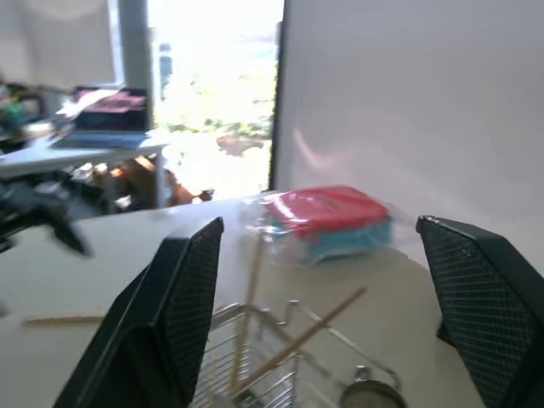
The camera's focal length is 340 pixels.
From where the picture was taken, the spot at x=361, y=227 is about 27 inches away.
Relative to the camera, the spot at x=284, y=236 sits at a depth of 24 inches.
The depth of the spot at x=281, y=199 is 29 inches.
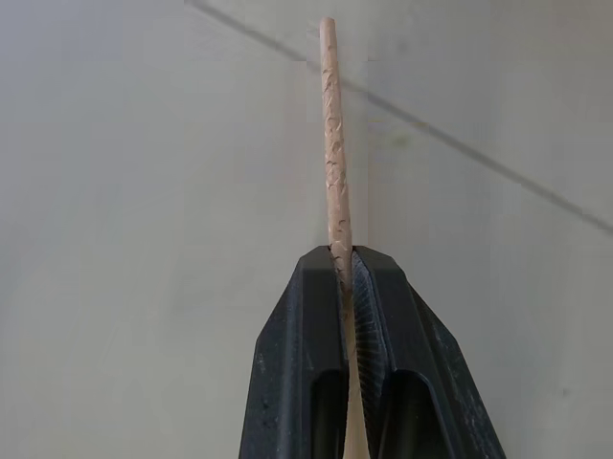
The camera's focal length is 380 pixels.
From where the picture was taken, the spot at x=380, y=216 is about 5 inches away.
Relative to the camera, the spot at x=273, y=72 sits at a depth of 5 inches.
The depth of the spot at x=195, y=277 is 5 inches.
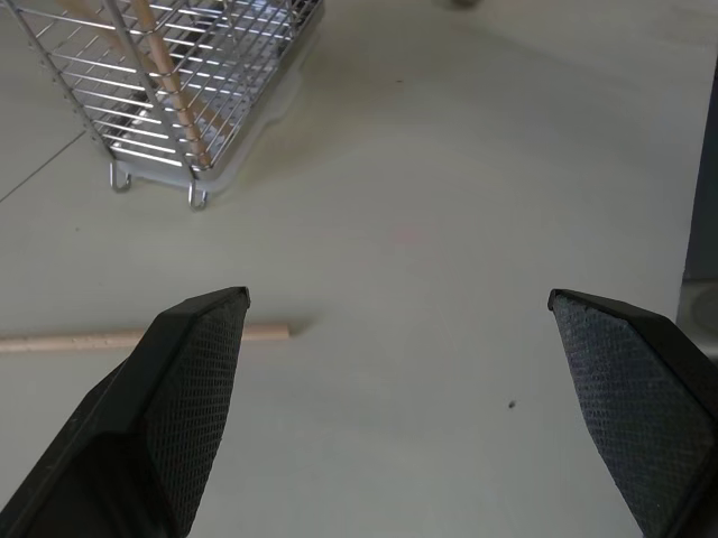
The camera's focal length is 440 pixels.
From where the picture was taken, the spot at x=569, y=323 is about 4 inches away.
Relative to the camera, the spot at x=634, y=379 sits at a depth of 3 inches.
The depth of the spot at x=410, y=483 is 7 inches.
